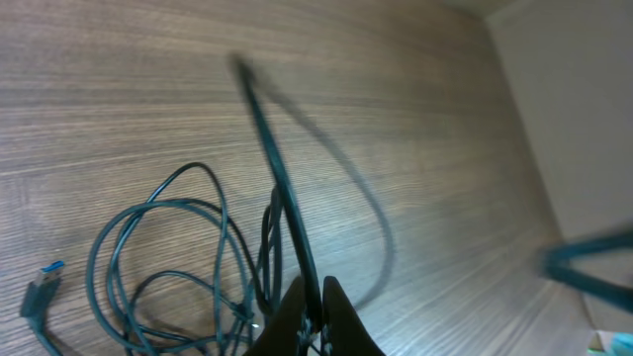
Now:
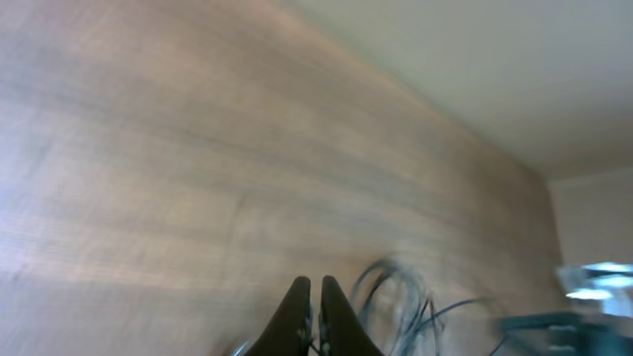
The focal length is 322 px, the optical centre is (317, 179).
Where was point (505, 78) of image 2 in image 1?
out of view
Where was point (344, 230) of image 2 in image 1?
[197, 168]
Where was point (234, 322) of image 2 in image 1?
out of view
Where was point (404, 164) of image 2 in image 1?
[277, 44]
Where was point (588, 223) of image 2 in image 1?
[536, 52]
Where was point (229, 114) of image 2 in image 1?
out of view
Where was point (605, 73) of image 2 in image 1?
out of view
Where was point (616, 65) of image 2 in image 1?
out of view
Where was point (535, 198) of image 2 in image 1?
[474, 41]
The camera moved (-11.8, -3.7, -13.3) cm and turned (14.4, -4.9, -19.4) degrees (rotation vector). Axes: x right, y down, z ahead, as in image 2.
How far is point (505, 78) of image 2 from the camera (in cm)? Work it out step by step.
Same point in image 1: out of view, so can't triangulate
Depth by eye ≈ 56.3 cm
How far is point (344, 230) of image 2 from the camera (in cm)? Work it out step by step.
Same point in image 1: (197, 168)
Lens distortion: small
Corrected for the turn = (197, 168) rotated by (-14.4, 4.9, 19.4) degrees = (223, 213)
Disparity in x = 223 - 344 = -121 px
Pixels from centre = 223 - 317 = -94 px
Depth = (focal length · move right - pixels from centre · move ahead) / disparity = (322 · (-11.8) - (-94) · (-13.3)) / (-121) = (-3799.6 - 1250.2) / (-121) = -5049.8 / (-121) = 41.7 cm
